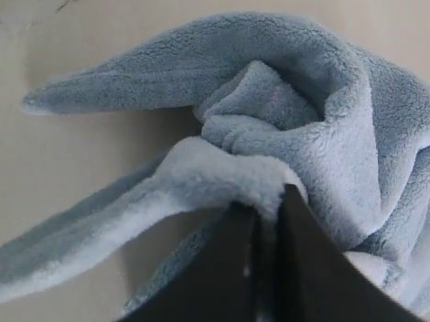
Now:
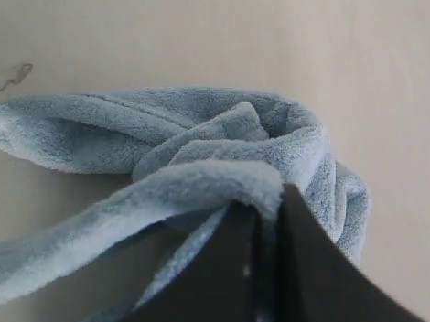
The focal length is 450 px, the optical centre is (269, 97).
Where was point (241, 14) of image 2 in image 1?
out of view
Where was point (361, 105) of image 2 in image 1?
[411, 23]
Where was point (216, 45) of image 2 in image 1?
out of view
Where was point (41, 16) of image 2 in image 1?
out of view
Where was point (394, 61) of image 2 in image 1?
out of view
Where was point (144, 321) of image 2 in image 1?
on the gripper
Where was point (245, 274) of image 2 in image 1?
on the gripper
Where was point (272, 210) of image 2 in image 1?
on the gripper
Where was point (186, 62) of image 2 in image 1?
out of view
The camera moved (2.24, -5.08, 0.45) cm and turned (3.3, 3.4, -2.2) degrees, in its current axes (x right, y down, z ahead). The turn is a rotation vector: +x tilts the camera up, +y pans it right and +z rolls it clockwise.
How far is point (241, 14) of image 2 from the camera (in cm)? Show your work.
In image 1: out of view, so can't triangulate
Estimated depth: about 44.8 cm
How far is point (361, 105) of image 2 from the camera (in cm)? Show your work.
In image 1: (411, 23)
Lens distortion: small
Corrected for the turn = (411, 23) rotated by (-3.3, -3.4, 2.2) degrees = (383, 55)
Disparity in y = 55 - 105 = -50 px
Pixels from centre = 55 - 97 = -42 px
Depth = (focal length * move down - pixels from centre * move ahead) / disparity = (450 * (-5.08) - (-42) * 0.45) / (-50) = (-2286 - (-18.9)) / (-50) = -2267.1 / (-50) = 45.3 cm
